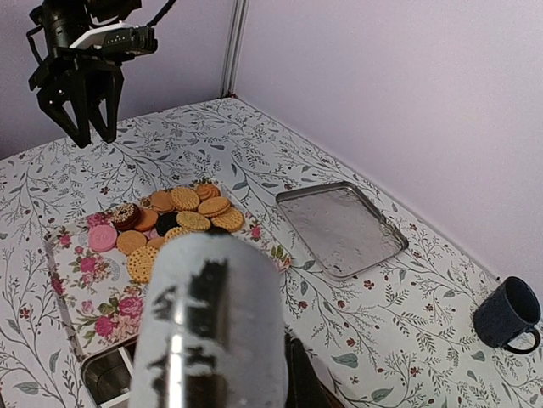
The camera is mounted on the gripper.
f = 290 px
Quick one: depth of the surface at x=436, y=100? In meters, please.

Somewhere near 0.459 m.

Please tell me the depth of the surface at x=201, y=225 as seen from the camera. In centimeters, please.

Roughly 37.5 cm.

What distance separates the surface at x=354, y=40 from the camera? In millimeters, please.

Looks like 528 mm.

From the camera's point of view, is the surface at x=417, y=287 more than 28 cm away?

yep

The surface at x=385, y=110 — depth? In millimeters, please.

It's roughly 542 mm from the lens.

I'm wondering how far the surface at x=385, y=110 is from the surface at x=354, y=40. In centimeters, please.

They're about 16.4 cm apart.

